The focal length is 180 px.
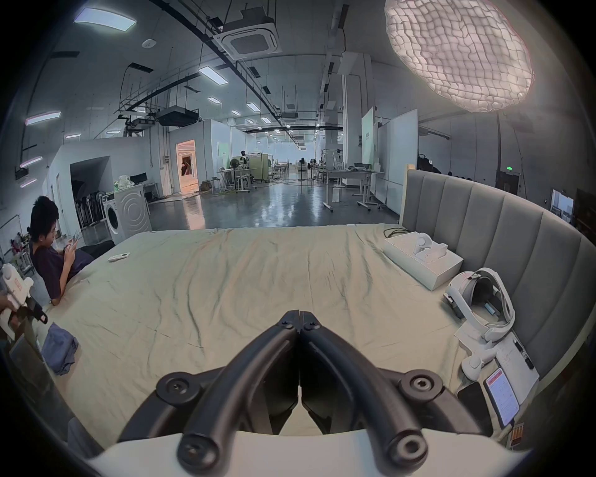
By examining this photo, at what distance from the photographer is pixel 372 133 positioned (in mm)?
3209

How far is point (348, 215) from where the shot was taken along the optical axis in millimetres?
2883

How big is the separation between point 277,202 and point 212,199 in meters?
2.284

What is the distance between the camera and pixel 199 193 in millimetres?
5810

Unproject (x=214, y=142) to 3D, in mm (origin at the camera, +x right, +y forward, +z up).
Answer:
(-3294, 5886, 3820)

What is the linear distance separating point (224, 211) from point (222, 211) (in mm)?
97

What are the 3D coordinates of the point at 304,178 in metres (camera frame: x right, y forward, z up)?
(0.244, 6.596, 2.347)

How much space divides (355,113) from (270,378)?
656.0cm

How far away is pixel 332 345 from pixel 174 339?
0.447 metres

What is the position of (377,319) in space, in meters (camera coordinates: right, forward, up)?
(0.200, 0.388, -0.203)

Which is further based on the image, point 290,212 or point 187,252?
point 290,212

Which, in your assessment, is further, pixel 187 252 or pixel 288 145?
pixel 288 145

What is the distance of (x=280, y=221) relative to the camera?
9.072ft

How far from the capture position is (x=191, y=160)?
20.006ft

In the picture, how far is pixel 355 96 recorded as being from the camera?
4468mm

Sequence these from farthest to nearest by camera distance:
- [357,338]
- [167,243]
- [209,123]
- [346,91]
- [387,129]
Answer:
[209,123], [346,91], [387,129], [167,243], [357,338]

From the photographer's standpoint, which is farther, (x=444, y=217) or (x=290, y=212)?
(x=290, y=212)

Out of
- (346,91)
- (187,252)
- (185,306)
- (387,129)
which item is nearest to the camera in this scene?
(185,306)

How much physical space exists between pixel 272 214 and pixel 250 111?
6007mm

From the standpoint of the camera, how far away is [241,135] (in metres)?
6.334

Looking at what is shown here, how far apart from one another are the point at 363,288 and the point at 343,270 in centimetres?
11.1

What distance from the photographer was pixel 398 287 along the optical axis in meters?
0.491

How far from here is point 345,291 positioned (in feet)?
1.631
